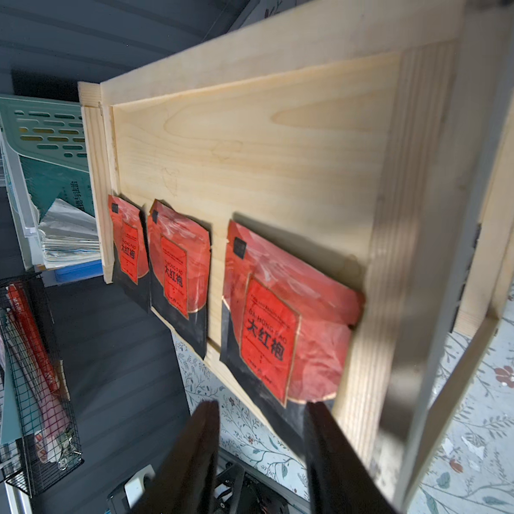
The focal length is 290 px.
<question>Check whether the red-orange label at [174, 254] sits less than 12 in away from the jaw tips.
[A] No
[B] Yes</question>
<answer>[B]</answer>
